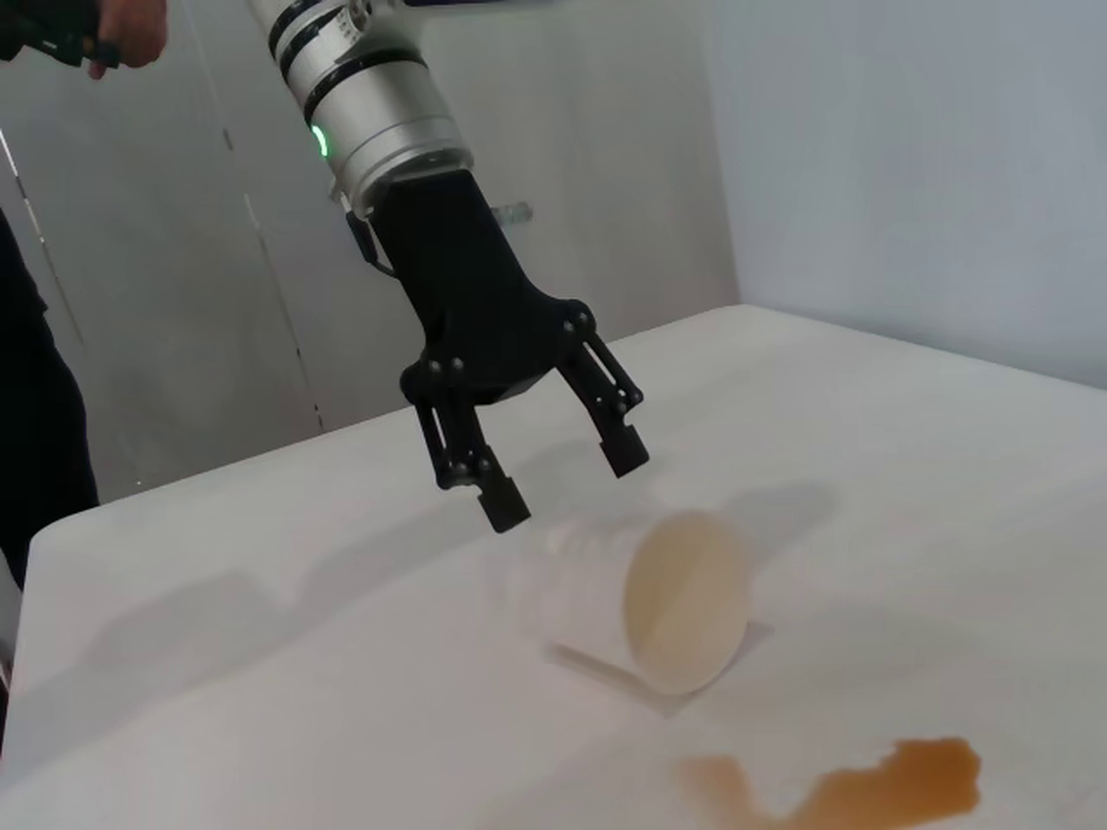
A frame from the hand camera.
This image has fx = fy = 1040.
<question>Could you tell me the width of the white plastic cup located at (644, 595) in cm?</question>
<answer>6</answer>
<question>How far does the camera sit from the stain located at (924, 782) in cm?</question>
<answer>34</answer>
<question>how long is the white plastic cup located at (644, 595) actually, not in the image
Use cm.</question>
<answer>11</answer>
